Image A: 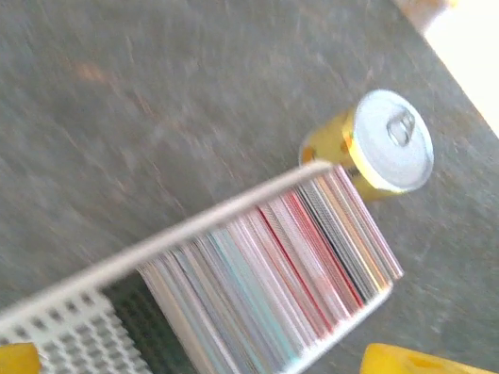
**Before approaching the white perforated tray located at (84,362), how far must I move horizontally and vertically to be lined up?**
Left by 0.067 metres, down by 0.092 metres.

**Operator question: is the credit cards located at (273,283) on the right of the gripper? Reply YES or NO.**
YES.

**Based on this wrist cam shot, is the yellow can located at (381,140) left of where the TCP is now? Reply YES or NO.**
NO.

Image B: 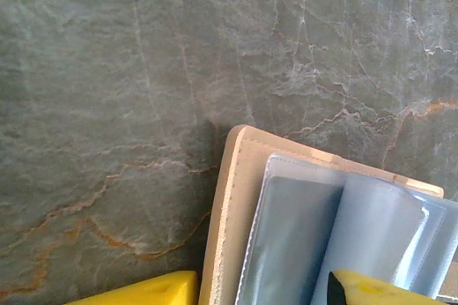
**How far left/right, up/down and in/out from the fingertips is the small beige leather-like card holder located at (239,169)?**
Left by 0.005 metres, up by 0.031 metres, forward by 0.010 metres.

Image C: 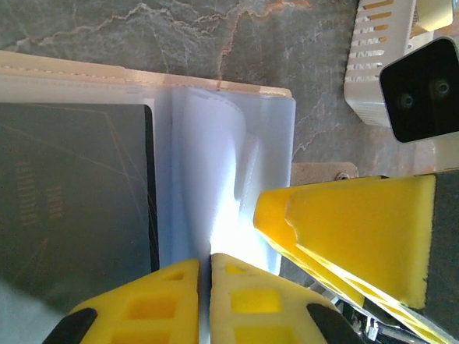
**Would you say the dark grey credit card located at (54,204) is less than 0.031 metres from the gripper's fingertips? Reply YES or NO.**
NO.

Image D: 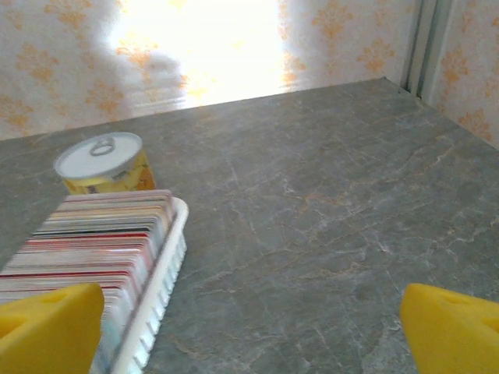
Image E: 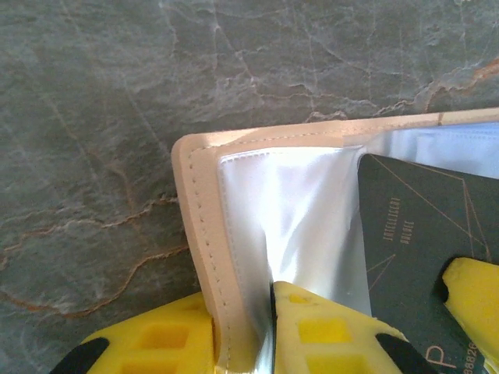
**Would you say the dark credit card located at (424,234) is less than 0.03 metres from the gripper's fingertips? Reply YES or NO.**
NO.

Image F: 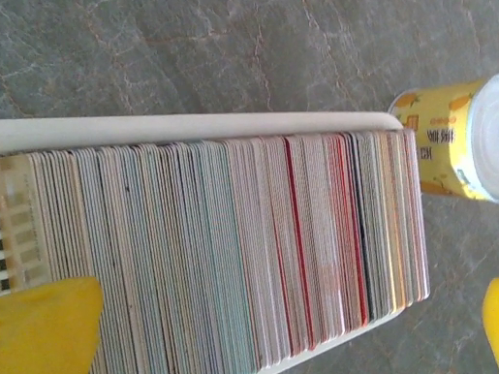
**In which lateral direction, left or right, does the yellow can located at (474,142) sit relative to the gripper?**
Right.

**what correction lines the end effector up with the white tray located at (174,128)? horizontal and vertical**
Left by 0.043 metres, up by 0.022 metres.

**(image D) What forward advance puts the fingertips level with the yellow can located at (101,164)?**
About 0.169 metres.

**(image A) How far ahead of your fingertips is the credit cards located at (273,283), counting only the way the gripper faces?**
About 0.101 metres.

